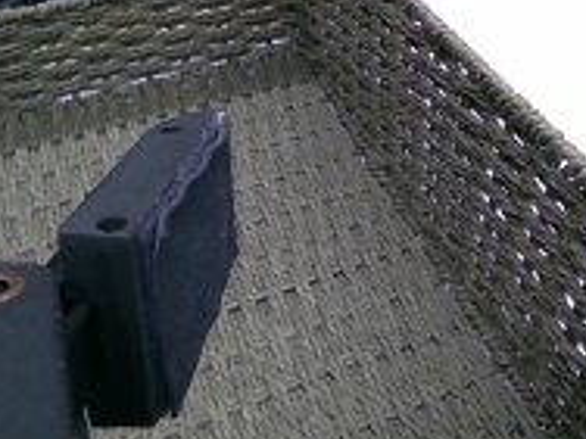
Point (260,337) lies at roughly 29.3 centimeters from the camera.
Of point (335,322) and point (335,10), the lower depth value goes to point (335,322).
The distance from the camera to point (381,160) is 34.3 centimeters.
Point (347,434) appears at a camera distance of 26.0 centimeters.
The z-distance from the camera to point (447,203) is 27.9 centimeters.
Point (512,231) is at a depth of 23.3 centimeters.
